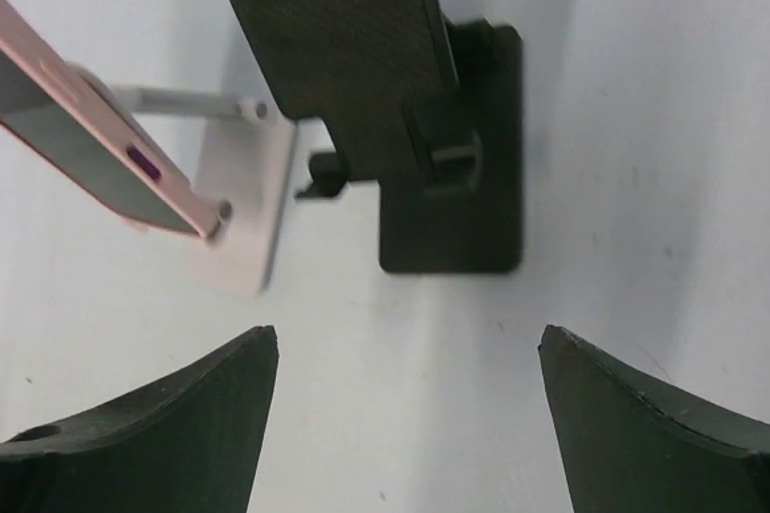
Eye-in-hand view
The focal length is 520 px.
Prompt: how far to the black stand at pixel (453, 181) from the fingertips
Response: It's 58 mm.

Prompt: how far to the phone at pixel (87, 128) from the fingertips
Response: It's 140 mm.

